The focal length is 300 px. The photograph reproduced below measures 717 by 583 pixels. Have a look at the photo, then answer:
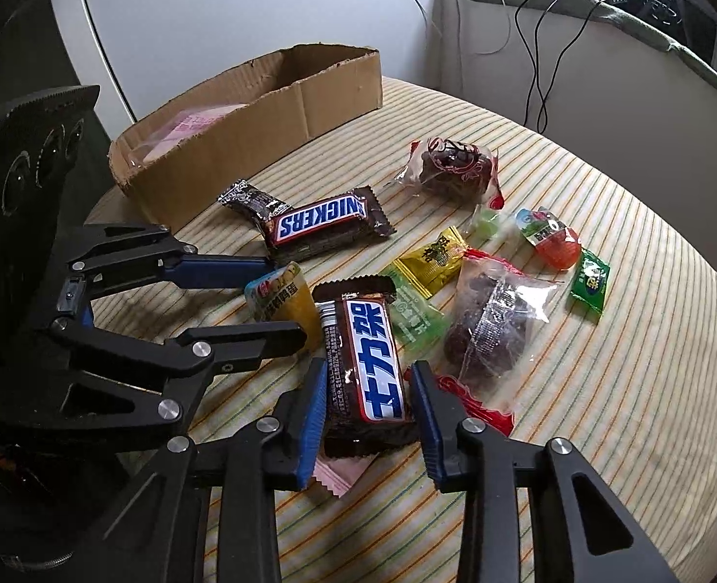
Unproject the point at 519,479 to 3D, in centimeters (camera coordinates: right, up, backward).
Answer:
(4.4, -5.1, -6.2)

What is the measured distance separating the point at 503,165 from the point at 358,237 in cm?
13.6

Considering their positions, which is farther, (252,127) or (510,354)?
(252,127)

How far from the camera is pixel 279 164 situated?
0.229 m

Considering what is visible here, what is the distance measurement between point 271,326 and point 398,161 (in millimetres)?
162

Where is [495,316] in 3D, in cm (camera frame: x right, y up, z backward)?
(5.7, -1.0, -11.6)

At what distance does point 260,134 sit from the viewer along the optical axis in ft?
0.652

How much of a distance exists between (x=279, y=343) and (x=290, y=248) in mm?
57

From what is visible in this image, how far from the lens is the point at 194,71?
27.1cm

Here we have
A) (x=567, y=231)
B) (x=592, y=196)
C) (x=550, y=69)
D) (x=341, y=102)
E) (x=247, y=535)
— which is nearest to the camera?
(x=247, y=535)

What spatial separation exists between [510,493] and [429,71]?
73.5 cm

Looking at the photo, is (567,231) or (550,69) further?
(550,69)

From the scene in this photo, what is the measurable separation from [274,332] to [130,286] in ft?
0.268

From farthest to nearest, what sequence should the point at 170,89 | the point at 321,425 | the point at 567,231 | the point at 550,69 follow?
the point at 550,69 → the point at 170,89 → the point at 567,231 → the point at 321,425

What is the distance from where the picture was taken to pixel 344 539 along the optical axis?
93 millimetres

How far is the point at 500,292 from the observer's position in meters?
0.122

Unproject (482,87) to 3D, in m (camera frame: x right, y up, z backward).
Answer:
(0.266, 0.441, -0.499)

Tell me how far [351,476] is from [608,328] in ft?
0.511

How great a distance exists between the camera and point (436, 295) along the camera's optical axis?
5.95 inches

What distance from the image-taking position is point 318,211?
0.163m

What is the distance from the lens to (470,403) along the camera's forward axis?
0.116 m

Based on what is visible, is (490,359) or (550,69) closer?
(490,359)

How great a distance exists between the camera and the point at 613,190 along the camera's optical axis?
7.14 inches
